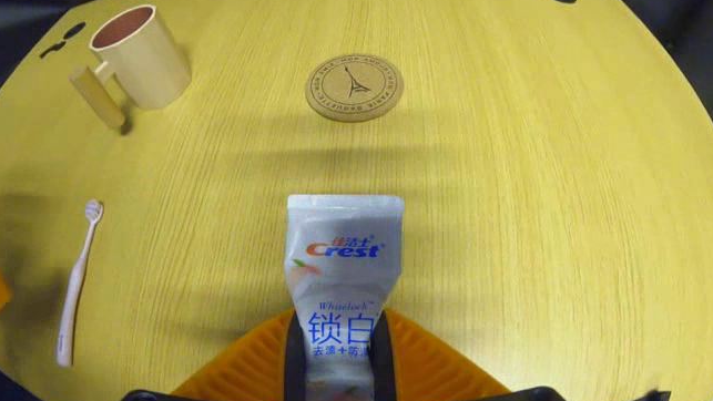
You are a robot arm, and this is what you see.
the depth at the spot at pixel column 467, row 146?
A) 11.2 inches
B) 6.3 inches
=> A
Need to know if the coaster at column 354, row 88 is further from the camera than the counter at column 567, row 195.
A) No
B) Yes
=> B
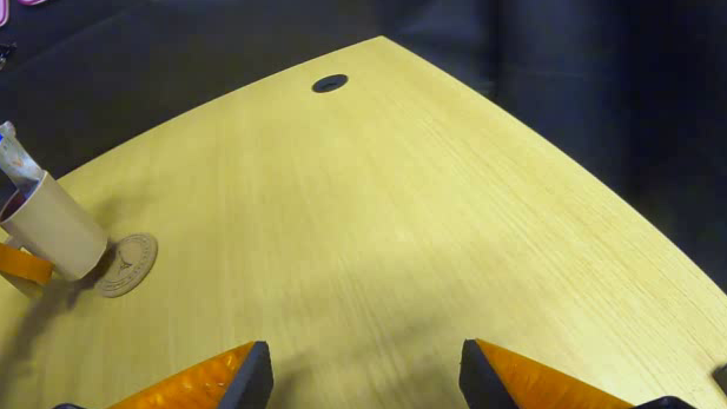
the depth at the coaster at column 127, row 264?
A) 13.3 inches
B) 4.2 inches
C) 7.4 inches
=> A
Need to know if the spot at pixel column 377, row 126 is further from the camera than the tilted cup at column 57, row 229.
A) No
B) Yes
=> B
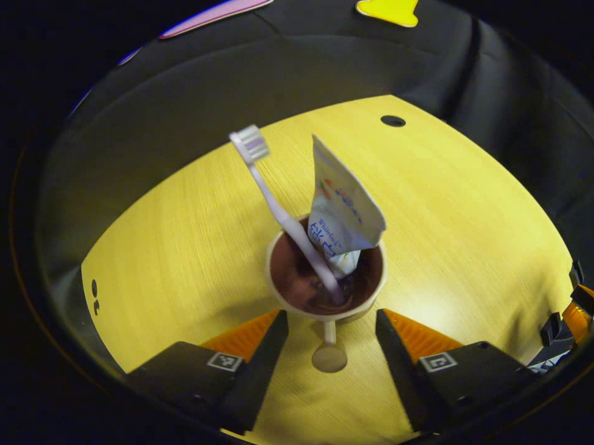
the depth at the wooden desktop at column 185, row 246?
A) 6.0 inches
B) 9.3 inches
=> B
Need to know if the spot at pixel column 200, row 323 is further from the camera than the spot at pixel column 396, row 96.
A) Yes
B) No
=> B
